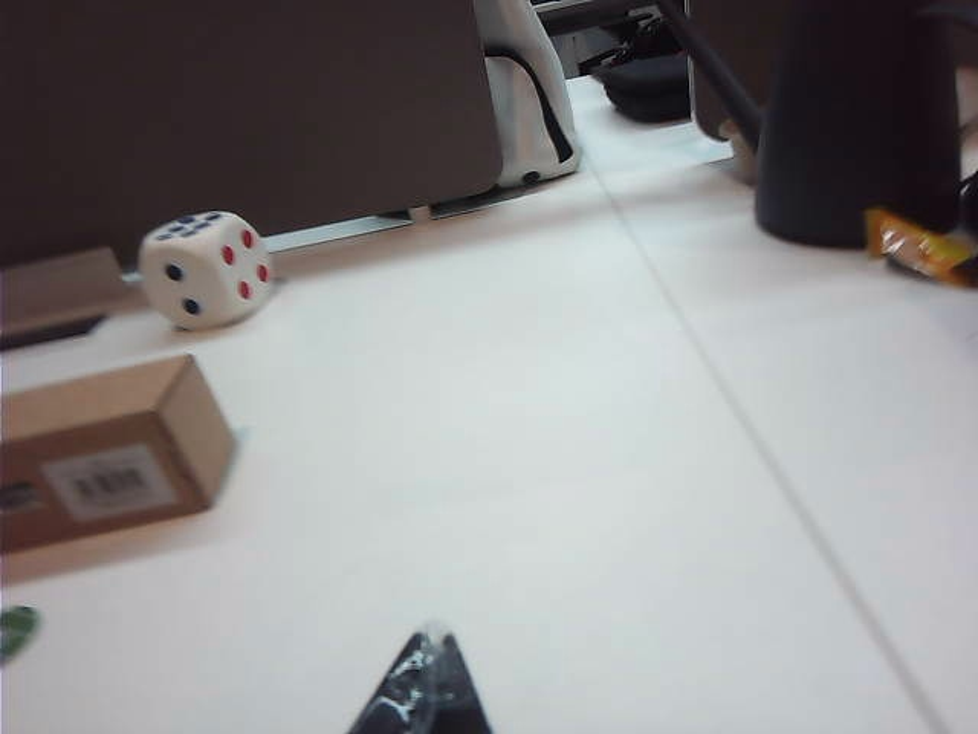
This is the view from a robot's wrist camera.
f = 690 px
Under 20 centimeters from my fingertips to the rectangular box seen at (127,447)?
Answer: no
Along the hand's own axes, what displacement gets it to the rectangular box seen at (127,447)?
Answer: 18.8 centimeters to the left, 14.5 centimeters down and 22.1 centimeters forward
